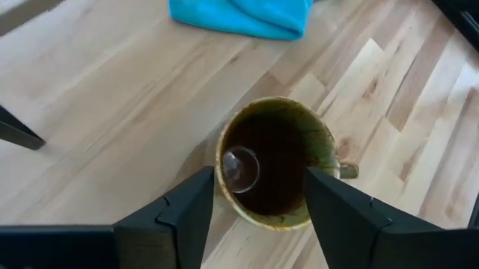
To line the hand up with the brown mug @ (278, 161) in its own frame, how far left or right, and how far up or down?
right by 30 millimeters, down by 59 millimeters
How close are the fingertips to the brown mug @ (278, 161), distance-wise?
155 millimeters
